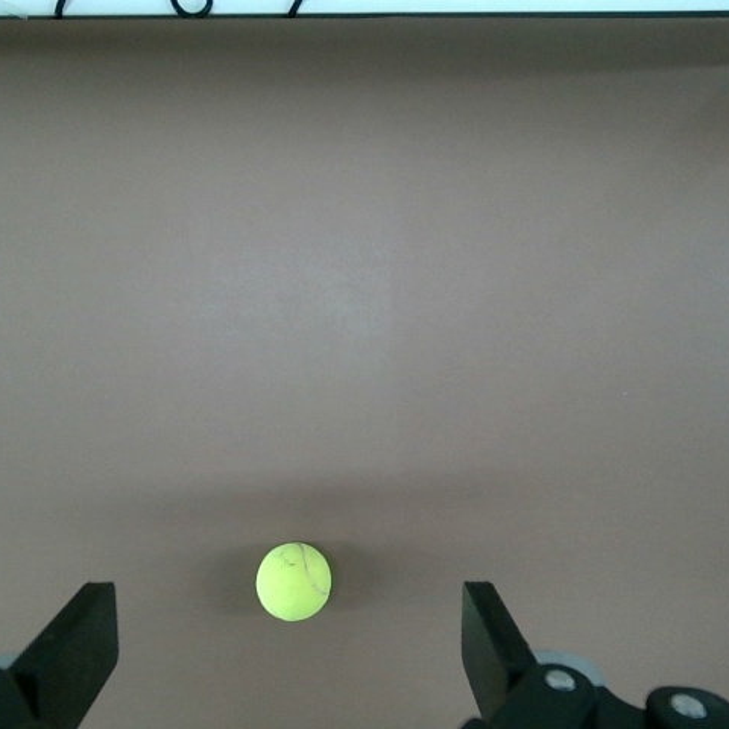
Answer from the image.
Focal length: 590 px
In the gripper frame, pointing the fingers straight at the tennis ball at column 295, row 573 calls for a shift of 0.02 meters to the left and 0.14 meters down.
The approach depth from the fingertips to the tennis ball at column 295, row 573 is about 0.33 meters.
